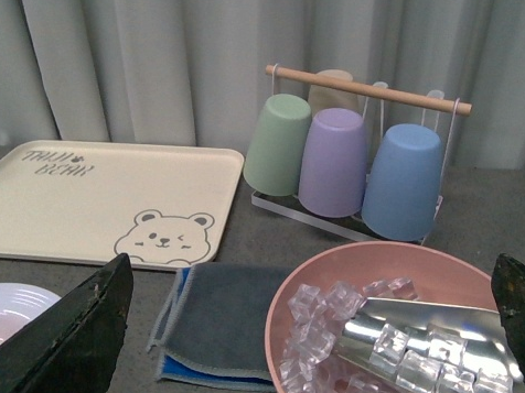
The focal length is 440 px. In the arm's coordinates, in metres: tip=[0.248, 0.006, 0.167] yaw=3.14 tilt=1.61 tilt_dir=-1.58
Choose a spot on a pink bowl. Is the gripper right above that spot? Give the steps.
Pink bowl: pixel (445, 280)
Where the gripper would land: below the image
Error right in the image: about 0.141 m
Error up in the image: about 0.210 m
Image right, in the arm's axes = (cos(yaw), sin(yaw)) = (cos(3.14), sin(3.14)) = (-1.000, 0.002)
Image up, in the arm's axes = (-sin(yaw), cos(yaw)) = (-0.002, -1.000)
Move = error right * image right + error up * image up = 0.141 * (-1.000, 0.002) + 0.210 * (-0.002, -1.000) = (-0.141, -0.210) m
New position = tip + move = (0.248, 0.006) + (-0.141, -0.210) = (0.107, -0.204) m
Length of the move = sqrt((-0.141)^2 + (-0.210)^2) = 0.253 m
Lined up (within 0.02 m)? 0.253 >= 0.02, so no
